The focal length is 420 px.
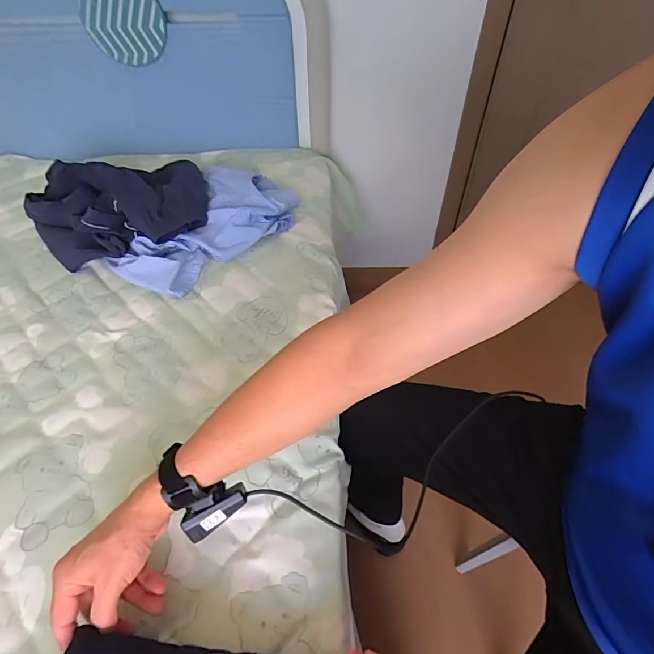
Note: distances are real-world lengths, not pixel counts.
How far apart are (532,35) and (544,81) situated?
0.568 ft

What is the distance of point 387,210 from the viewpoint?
1426 mm

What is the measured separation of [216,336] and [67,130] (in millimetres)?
957

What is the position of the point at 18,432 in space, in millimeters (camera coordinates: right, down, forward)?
(-452, 155, 615)

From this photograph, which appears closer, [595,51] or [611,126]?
[611,126]

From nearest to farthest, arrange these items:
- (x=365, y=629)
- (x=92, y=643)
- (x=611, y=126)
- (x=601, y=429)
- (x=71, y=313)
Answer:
(x=611, y=126) → (x=601, y=429) → (x=92, y=643) → (x=71, y=313) → (x=365, y=629)

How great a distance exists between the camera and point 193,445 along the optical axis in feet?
1.34

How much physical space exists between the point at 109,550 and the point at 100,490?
0.571 ft

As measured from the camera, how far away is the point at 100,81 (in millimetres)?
1030

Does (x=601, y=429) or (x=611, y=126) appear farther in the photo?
(x=601, y=429)

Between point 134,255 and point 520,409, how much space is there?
73.2 cm

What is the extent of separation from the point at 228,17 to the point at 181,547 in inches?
40.79

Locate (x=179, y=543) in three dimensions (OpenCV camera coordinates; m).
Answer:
(-0.173, 0.254, 0.493)

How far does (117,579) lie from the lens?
394 mm

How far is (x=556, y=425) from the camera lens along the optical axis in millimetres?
599

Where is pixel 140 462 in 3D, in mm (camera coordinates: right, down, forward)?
(-251, 182, 566)

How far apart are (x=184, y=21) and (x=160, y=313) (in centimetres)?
68.4

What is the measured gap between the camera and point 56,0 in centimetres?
85.6

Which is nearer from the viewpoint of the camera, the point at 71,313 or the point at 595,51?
the point at 71,313

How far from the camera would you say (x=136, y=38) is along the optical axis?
35.40 inches

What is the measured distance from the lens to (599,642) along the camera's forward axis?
0.41m

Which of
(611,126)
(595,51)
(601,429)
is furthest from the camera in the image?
(595,51)

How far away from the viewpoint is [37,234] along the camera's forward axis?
2.942 feet
